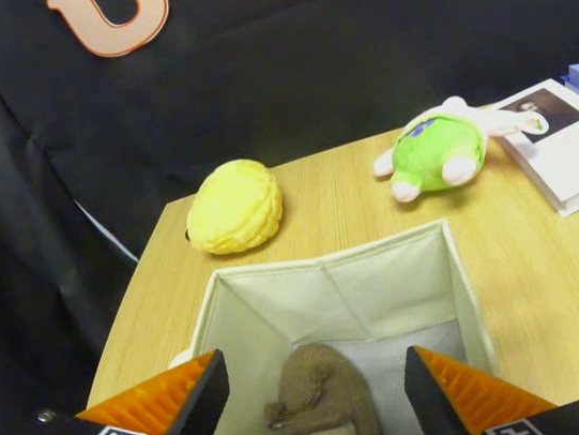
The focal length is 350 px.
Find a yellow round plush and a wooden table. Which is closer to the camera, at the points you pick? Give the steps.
Yellow round plush: at (234, 207), depth ~ 47.9 cm
Wooden table: at (561, 284), depth ~ 30.0 cm
Comparison: 30.0 < 47.9
Closer: wooden table
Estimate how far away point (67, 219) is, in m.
0.784
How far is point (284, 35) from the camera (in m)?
0.600
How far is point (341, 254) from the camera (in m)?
0.241
